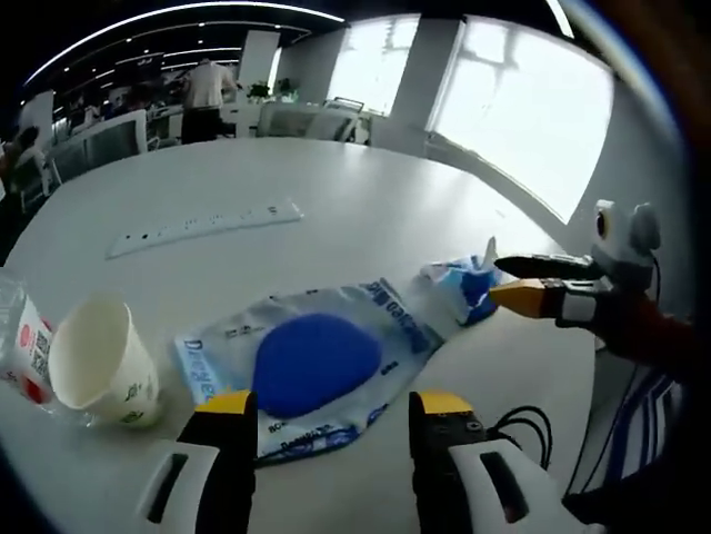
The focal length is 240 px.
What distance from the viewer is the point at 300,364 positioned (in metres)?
0.186

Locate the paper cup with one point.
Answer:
(98, 362)

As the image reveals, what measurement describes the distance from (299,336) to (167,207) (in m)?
0.350

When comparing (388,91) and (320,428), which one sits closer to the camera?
(320,428)

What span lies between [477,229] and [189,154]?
2.625ft

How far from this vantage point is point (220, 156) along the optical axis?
0.497 meters

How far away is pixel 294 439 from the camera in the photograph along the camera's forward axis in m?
0.146

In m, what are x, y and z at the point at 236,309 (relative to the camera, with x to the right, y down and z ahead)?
(-0.111, 0.028, 0.217)

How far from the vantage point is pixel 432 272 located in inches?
12.29

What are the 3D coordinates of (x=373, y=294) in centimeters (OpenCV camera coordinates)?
(2.9, 1.3, 25.3)

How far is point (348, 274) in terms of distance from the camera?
27.9 cm

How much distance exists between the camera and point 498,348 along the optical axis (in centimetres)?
24.0

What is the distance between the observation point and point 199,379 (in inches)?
5.92

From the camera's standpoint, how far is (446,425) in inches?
2.90

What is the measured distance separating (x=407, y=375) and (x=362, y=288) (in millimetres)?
104

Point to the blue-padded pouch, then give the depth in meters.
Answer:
(317,358), 0.191 meters

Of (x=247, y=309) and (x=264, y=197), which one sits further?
(x=264, y=197)

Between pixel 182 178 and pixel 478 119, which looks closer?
pixel 182 178

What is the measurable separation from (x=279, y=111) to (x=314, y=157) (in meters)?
0.419

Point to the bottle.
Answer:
[19,354]
